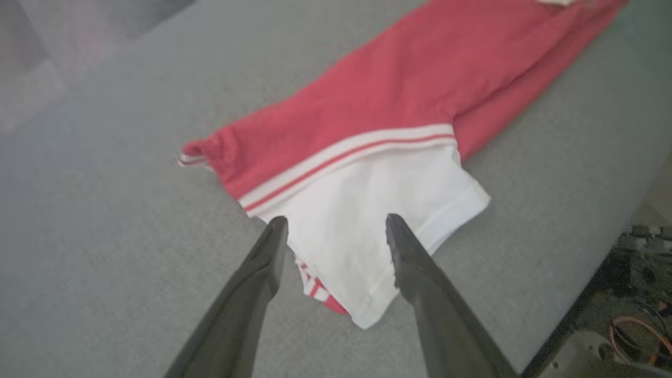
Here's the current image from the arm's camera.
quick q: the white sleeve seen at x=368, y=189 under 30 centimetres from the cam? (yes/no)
yes

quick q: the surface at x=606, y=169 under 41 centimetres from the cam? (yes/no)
yes

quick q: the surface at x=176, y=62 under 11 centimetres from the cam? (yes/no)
no

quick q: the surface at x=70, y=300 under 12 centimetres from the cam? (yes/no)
no

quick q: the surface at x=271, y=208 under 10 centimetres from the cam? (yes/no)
no

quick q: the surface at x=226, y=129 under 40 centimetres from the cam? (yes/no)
yes

